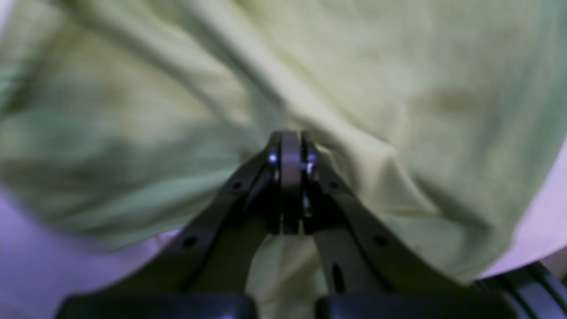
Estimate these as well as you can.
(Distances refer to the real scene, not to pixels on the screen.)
- Compute the norm of the vector from the spot at pixel (265, 125) to the spot at pixel (128, 80).
- That's roughly 8.9 centimeters.
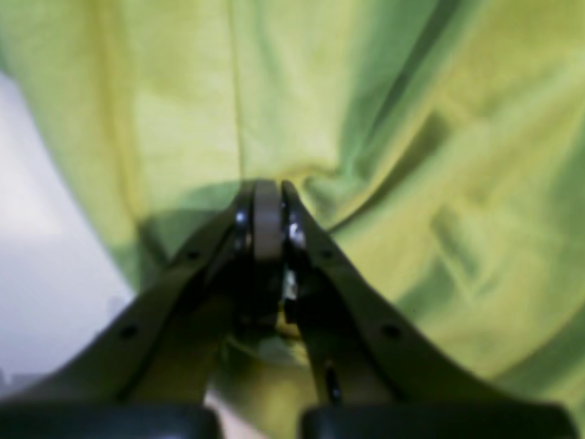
- Compute the norm of the vector from the spot at pixel (175, 107) to the spot at pixel (279, 215).
- That's roughly 6.1 centimeters.
